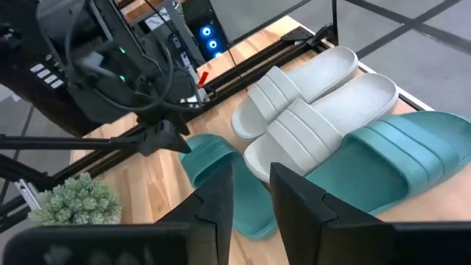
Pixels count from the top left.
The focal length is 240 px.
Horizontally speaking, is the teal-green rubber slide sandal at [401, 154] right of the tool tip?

Yes

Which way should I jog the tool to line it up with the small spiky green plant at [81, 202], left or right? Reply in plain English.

The small spiky green plant at [81, 202] is positioned to the gripper's left.

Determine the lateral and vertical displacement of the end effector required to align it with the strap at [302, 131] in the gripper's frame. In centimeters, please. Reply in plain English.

To center the strap at [302, 131] on the tool axis, the gripper moves 8.7 cm right and 6.7 cm down.

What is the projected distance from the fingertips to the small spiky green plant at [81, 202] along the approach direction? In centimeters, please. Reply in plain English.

The approach-axis offset between the TCP and the small spiky green plant at [81, 202] is 23.1 cm.

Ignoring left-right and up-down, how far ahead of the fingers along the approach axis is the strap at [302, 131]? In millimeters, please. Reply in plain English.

The fingertips would draw level with the strap at [302, 131] after a forward move of 226 mm.

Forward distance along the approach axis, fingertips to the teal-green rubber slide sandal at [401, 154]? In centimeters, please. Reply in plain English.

Depth-wise, along the approach, the teal-green rubber slide sandal at [401, 154] lies in front of the fingers by 14.6 cm.

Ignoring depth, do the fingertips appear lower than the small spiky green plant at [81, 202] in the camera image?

No.

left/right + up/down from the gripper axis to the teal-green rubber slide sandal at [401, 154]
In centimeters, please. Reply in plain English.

The alignment correction needed for the teal-green rubber slide sandal at [401, 154] in the gripper's own frame is 17.9 cm right and 6.5 cm down.

